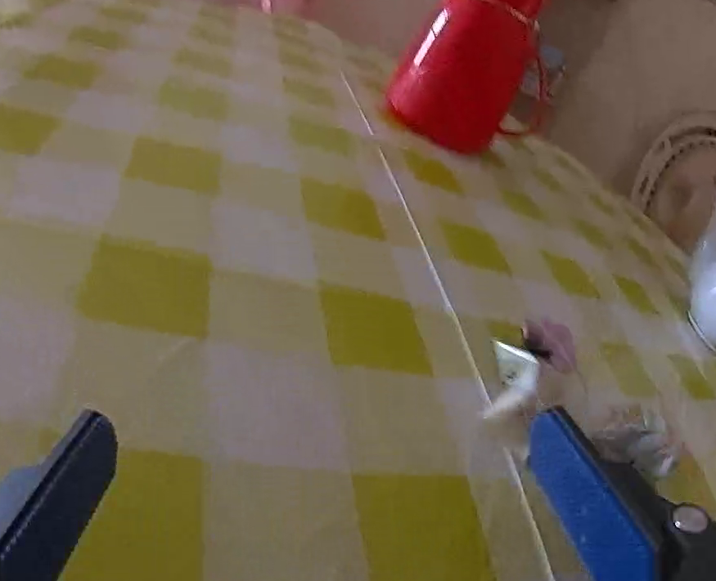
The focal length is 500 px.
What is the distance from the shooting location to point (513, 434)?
243 millimetres

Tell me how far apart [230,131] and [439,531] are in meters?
0.306

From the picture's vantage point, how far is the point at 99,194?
24.1 centimetres

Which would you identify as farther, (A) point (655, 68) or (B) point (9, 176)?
(A) point (655, 68)

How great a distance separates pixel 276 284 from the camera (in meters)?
0.251

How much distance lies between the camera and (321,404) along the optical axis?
0.680 ft

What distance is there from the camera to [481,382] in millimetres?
264

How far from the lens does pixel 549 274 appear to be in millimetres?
411

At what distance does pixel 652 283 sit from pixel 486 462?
1.431 ft

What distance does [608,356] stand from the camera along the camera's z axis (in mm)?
351

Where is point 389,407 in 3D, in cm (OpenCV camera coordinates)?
(1.5, 5.3, 22.3)

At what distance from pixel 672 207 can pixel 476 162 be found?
0.891 metres

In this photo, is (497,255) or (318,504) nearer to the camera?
(318,504)

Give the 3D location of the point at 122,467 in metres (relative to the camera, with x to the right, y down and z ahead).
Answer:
(-0.077, 0.060, 0.147)

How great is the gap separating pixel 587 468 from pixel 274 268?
0.200m

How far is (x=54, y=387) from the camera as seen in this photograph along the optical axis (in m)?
0.155

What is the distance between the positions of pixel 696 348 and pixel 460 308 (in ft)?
1.117

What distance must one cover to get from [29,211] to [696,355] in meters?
0.578

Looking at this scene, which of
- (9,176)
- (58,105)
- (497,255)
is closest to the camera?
(9,176)

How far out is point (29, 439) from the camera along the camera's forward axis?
0.136 metres

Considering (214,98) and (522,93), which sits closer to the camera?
(214,98)

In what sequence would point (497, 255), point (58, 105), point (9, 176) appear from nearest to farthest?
point (9, 176) < point (58, 105) < point (497, 255)

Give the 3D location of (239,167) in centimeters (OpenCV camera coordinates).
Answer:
(-7.9, -8.2, 32.3)
